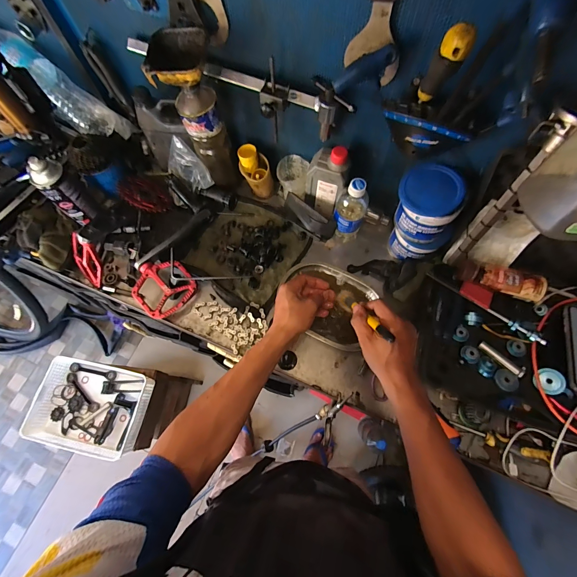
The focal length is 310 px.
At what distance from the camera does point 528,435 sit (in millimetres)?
548

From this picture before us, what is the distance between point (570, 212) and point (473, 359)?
0.40 metres

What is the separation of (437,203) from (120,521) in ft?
1.89

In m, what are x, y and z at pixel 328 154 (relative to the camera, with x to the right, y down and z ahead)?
(0.076, -0.255, 0.584)

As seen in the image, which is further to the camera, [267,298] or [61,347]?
[61,347]

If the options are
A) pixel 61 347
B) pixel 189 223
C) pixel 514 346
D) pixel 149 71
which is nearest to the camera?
pixel 149 71

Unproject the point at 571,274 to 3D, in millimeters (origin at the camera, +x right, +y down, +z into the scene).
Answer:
(531, -26, 577)

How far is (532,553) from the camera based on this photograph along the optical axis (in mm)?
677

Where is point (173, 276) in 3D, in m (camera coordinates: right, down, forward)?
(-0.242, -0.025, 0.650)

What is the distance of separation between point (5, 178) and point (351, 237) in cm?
76.2

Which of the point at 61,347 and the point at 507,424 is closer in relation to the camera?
the point at 507,424

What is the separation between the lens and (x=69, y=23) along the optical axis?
1.951ft

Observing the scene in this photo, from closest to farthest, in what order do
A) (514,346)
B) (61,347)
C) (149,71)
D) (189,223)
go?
1. (149,71)
2. (514,346)
3. (189,223)
4. (61,347)

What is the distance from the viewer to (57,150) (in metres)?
0.72

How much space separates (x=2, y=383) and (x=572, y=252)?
7.045ft

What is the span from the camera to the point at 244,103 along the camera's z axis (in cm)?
60.3

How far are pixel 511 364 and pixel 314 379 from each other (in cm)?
34.5

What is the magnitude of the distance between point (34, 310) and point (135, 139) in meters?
1.02

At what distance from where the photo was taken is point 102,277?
0.67 meters

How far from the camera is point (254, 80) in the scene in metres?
0.54

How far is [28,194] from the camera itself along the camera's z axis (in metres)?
0.68

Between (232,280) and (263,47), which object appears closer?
(263,47)

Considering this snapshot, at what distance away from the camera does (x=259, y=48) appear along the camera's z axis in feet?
1.63
